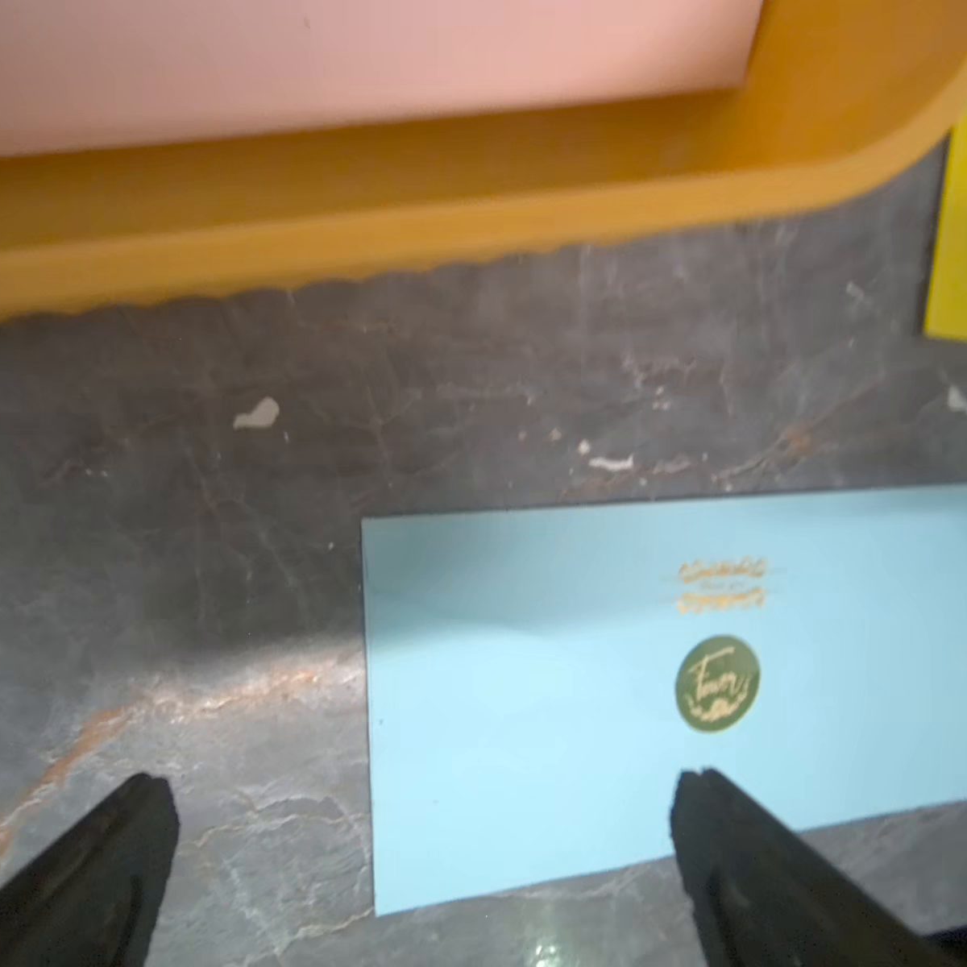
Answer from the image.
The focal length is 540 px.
With a horizontal ruler's zero at the left edge of the photo, which has the smaller reading, the light blue envelope or the green seal?
A: the green seal
B: the light blue envelope
B
If the light blue envelope tows the green seal behind it, which way is the pair heading in the image, right or left?
A: right
B: left
B
